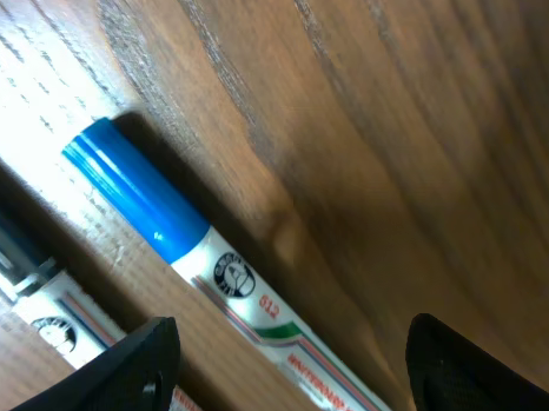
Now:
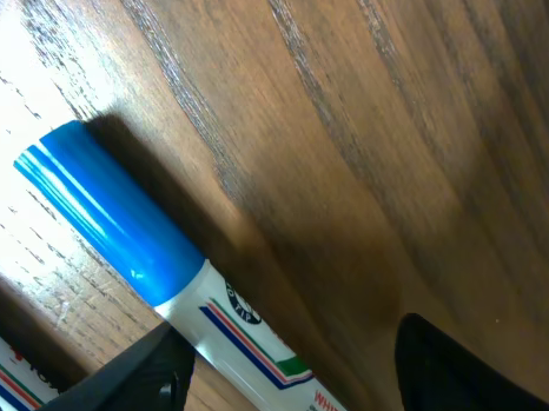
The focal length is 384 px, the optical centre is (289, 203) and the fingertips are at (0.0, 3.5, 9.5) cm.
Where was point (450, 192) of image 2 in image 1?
[440, 152]
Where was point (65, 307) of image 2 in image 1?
[120, 251]
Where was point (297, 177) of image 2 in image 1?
[314, 139]
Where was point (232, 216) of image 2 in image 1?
[261, 172]
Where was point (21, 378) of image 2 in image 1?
[87, 308]
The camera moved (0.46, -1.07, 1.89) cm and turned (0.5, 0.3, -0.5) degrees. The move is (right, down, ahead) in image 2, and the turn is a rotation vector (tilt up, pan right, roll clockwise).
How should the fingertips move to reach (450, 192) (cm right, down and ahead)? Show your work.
In image 1: (440, 152)
Lens distortion: small
Without the rotation = (440, 152) rotated by (-0.5, -0.3, 0.5) degrees = (438, 157)
Parallax in y = 157 − 192 = -35 px
Pixels from centre = 157 − 203 = -46 px
Depth = (focal length × move down − pixels from centre × move ahead) / parallax = (384 × (-1.07) − (-46) × 1.89) / (-35) = (-410.88 − (-86.94)) / (-35) = -323.94 / (-35) = 9.3 cm
Right of the camera = (x − centre x) × depth / focal length = (450 − 289) × 9.3 / 384 = 3.9 cm
Down from the camera = (y − centre y) × depth / focal length = (192 − 203) × 9.3 / 384 = -0.3 cm
From the fingertips = (right, down, depth) − fingertips = (3.9, -0.3, 9.3) − (0.0, 3.5, 9.5) = (3.9, -3.8, -0.2) cm
Between the fingers? no
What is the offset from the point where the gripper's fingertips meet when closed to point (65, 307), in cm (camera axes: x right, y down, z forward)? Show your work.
In image 1: (120, 251)
Lens distortion: small
Without the rotation = (120, 251) rotated by (-0.5, -0.3, 0.5) degrees = (117, 253)
Parallax in y = 253 − 307 = -54 px
Pixels from centre = 253 − 203 = 50 px
Depth = (focal length × move down − pixels from centre × move ahead) / parallax = (384 × (-1.07) − 50 × 1.89) / (-54) = (-410.88 − 94.5) / (-54) = -505.38 / (-54) = 9.4 cm
Right of the camera = (x − centre x) × depth / focal length = (65 − 289) × 9.4 / 384 = -5.5 cm
Down from the camera = (y − centre y) × depth / focal length = (307 − 203) × 9.4 / 384 = 2.5 cm
From the fingertips = (right, down, depth) − fingertips = (-5.5, 2.5, 9.4) − (0.0, 3.5, 9.5) = (-5.5, -1.0, -0.1) cm
Between the fingers? no
